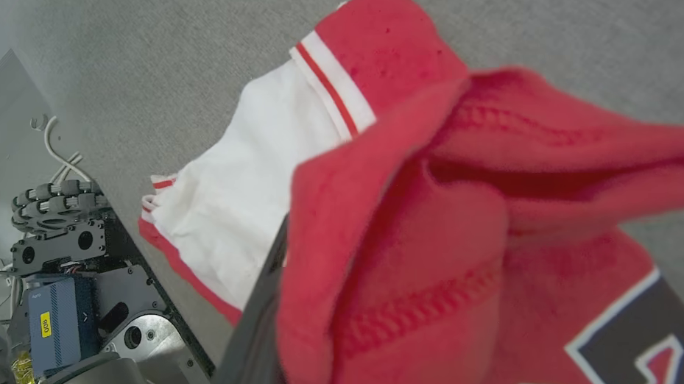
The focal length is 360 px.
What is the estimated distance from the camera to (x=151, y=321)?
0.426 metres

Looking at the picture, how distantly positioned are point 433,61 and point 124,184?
19.5cm

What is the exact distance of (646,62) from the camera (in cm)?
15.8

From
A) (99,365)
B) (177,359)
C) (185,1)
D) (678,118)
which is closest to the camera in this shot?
(678,118)

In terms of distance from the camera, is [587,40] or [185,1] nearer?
[587,40]

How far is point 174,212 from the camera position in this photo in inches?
7.30

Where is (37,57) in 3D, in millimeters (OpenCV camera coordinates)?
(-236, -105, 255)

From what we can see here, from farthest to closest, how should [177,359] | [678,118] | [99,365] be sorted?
[177,359] > [99,365] > [678,118]

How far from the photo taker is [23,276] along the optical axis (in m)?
0.454

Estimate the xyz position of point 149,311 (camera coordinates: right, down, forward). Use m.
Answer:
(-0.244, 0.152, 0.433)

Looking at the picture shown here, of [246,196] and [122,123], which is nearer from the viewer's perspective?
[246,196]

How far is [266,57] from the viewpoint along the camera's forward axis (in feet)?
0.650

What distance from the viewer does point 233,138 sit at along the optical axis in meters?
0.188

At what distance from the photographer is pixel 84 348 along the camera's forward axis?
1.414 feet

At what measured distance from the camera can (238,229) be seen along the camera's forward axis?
0.175 m

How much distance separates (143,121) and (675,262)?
0.900ft

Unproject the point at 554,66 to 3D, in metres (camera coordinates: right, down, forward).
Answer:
(0.092, -0.055, 0.165)

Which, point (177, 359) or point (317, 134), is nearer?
point (317, 134)

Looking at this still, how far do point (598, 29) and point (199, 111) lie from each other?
0.201m

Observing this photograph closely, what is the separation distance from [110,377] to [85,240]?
0.212 metres

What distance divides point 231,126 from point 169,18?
9.7 centimetres

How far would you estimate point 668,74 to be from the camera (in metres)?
0.156

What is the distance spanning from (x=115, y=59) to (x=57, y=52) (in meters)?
0.063
